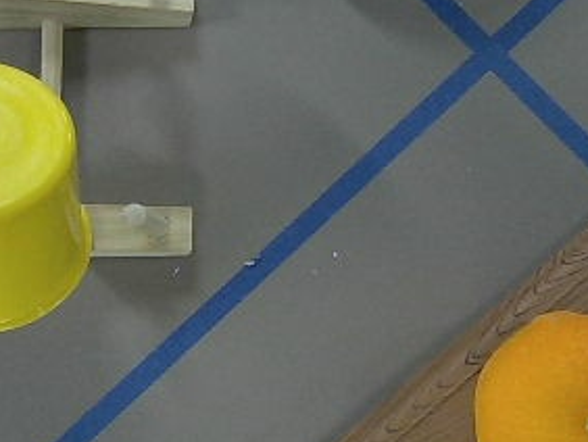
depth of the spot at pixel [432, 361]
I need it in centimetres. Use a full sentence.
The photo places the spot at pixel [432, 361] at a depth of 39.1 cm.

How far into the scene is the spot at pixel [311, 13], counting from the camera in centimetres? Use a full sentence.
Relative to the camera, the spot at pixel [311, 13] sits at a depth of 42.1 cm.

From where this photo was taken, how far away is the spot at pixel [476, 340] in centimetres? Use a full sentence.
Seen from the camera, the spot at pixel [476, 340] lies at a depth of 38.6 cm.

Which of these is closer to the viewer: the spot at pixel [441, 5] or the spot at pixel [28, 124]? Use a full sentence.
Looking at the spot at pixel [441, 5] and the spot at pixel [28, 124], what sits nearer the lens is the spot at pixel [28, 124].

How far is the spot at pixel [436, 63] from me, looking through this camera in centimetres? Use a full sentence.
The camera is separated from the spot at pixel [436, 63] by 41.5 cm.

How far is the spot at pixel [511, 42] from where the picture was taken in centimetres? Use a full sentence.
From the viewpoint of this photo, the spot at pixel [511, 42] is 41.4 cm away.

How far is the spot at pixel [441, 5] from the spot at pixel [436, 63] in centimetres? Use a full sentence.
The spot at pixel [441, 5] and the spot at pixel [436, 63] are 2.6 cm apart.

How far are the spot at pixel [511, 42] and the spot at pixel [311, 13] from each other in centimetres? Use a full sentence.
The 3D distance between the spot at pixel [511, 42] and the spot at pixel [311, 13] comes to 8.7 cm.

